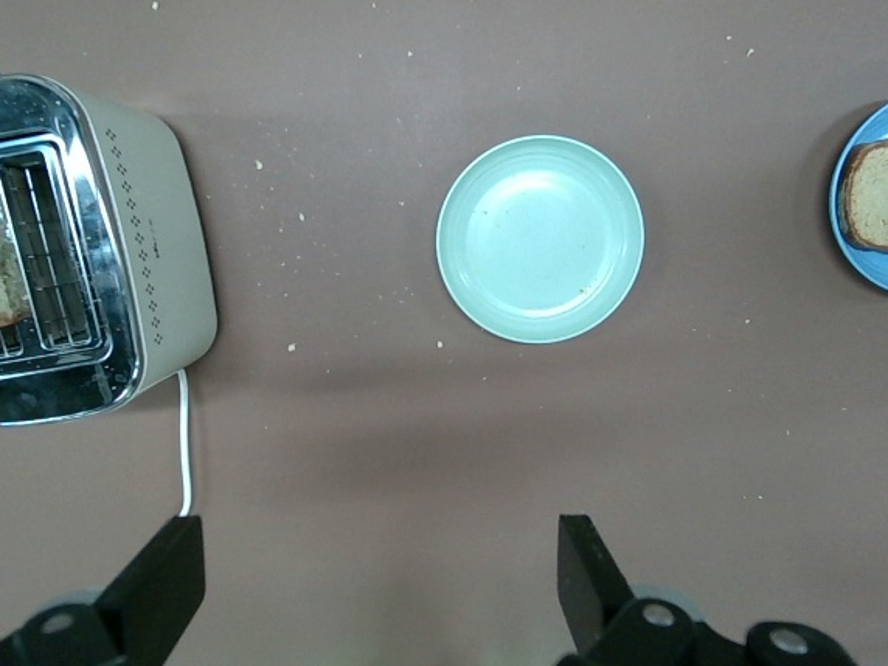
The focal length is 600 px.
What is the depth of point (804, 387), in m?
0.61
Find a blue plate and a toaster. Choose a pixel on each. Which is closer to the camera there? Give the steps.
Blue plate: pixel (542, 222), depth: about 58.9 cm
Toaster: pixel (83, 177), depth: about 41.4 cm
Depths: 41.4 < 58.9
Closer to the camera: toaster
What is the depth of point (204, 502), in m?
0.64
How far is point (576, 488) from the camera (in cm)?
63.4
